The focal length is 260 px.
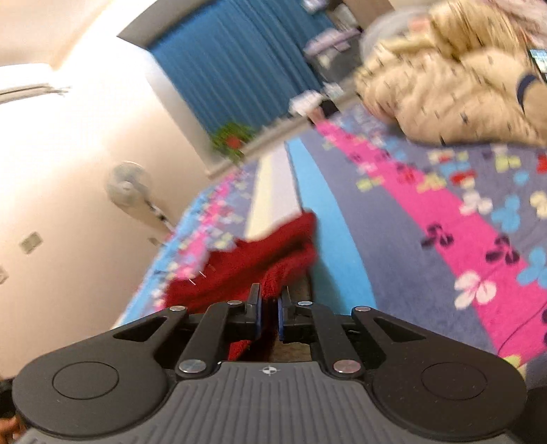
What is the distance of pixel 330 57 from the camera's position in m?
1.88

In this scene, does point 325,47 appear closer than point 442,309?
No

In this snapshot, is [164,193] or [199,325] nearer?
[199,325]

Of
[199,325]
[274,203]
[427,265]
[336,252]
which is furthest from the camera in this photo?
[274,203]

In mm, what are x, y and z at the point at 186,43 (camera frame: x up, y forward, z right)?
(1966, 2276, -940)

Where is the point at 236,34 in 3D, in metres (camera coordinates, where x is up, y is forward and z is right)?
(1.988, 2.232, -0.382)

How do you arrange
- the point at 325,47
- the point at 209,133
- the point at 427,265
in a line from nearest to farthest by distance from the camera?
the point at 427,265 < the point at 325,47 < the point at 209,133

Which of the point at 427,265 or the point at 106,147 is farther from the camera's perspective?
the point at 106,147

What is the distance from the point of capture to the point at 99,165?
2045 millimetres

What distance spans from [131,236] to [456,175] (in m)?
2.37

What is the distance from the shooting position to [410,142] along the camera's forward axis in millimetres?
749

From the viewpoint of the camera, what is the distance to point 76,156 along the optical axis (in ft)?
5.98

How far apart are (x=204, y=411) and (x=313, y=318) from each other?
5.4 cm

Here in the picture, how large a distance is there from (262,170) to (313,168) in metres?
0.47

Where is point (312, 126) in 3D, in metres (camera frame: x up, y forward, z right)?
(0.812, 2.105, 0.326)

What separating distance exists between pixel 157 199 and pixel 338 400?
2.58 m

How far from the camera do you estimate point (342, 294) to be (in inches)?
15.97

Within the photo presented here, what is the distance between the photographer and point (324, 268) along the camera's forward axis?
487 mm

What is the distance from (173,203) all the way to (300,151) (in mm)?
1527

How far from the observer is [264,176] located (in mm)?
1312

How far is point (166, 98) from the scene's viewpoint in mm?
2205

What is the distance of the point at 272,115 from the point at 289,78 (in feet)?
1.48

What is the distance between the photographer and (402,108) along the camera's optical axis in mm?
660
